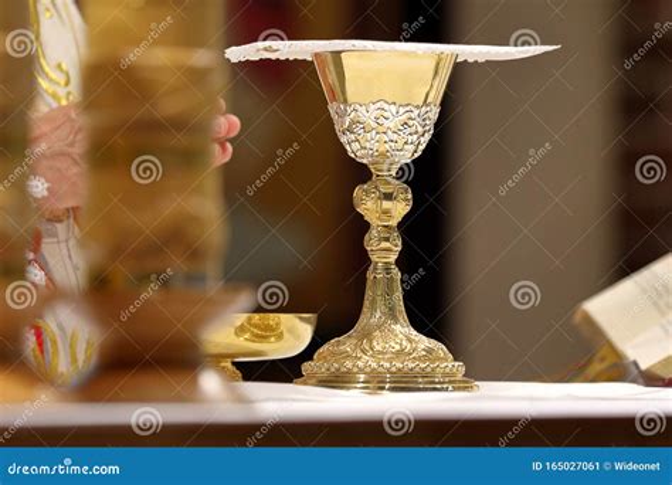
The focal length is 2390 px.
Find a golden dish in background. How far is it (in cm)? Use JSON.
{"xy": [257, 339], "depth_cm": 161.8}
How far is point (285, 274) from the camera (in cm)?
200.3
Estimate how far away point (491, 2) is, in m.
2.07
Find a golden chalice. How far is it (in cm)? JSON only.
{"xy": [383, 141], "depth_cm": 161.4}
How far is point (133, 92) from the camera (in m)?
1.55
